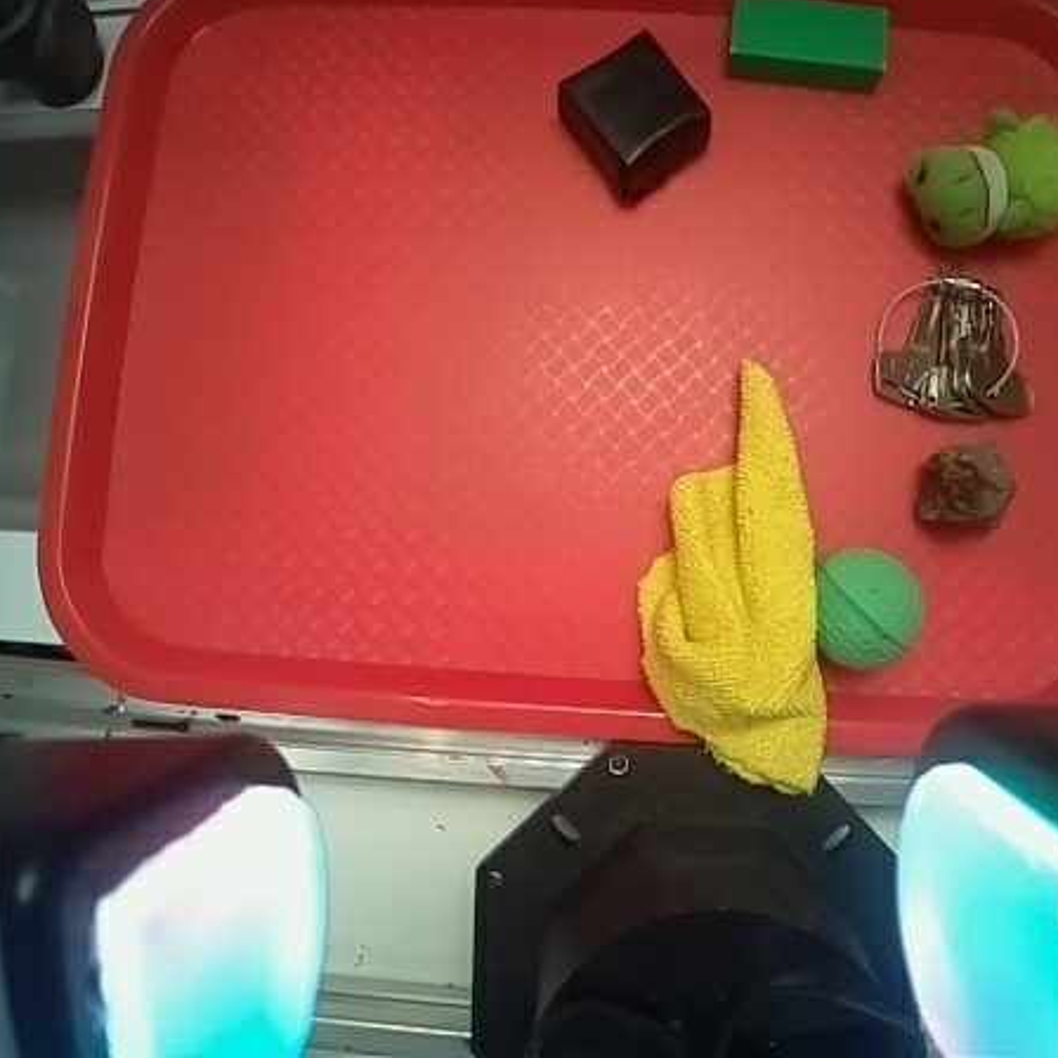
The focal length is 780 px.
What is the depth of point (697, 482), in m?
0.300
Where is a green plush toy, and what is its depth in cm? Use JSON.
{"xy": [1009, 183], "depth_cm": 30.2}
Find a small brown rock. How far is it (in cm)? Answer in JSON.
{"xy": [967, 485], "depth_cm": 29.6}
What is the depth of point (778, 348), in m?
0.321
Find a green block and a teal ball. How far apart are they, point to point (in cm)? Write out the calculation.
Green block: at (808, 38), depth ≈ 31.9 cm
Teal ball: at (872, 610), depth ≈ 27.9 cm
Offset across the image ≈ 23.5 cm
Depth offset = 31.9 - 27.9 = 4.0 cm
Straight-line distance = sqrt(offset across the image^2 + depth offset^2) = sqrt(23.5^2 + 4.0^2) = 23.8 cm
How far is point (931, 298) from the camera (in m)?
0.318
